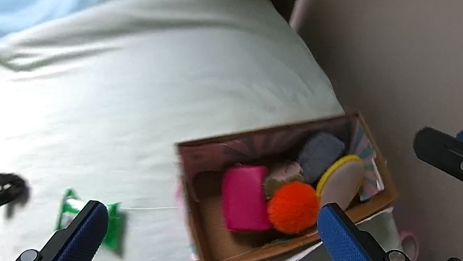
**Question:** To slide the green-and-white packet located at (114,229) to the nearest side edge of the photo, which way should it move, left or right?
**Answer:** Left.

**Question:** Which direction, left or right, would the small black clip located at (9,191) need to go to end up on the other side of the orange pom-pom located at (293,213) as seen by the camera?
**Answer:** Right.

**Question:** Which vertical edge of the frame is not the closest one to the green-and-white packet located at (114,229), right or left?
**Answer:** Right.

